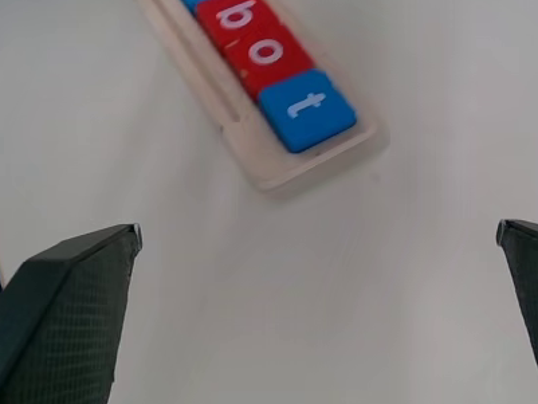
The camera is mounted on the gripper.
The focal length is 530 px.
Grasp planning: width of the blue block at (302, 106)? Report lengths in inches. The blue block at (302, 106): about 1.3 in.
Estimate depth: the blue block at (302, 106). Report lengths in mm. Estimated at 235 mm.
